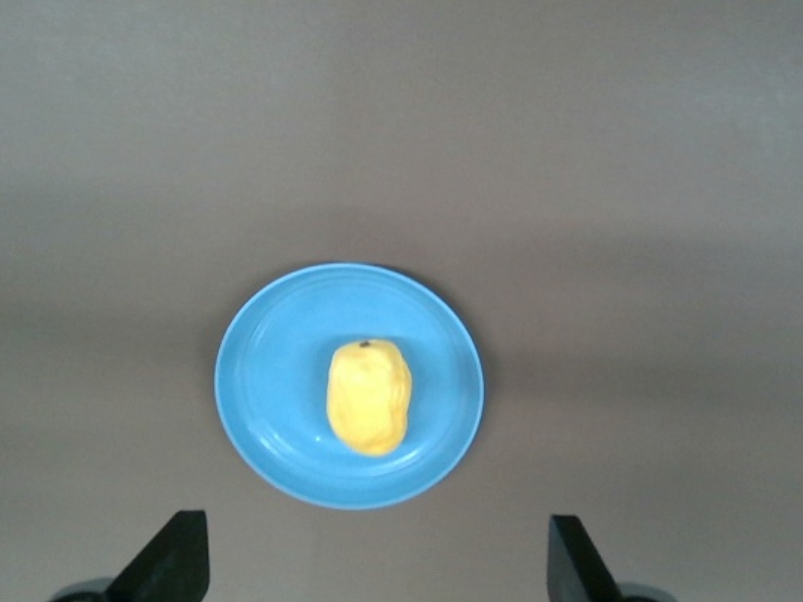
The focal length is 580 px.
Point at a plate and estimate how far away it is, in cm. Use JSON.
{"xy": [283, 337], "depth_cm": 43.2}
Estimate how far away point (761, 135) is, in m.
0.389
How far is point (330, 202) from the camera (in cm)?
40.8
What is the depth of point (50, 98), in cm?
38.9
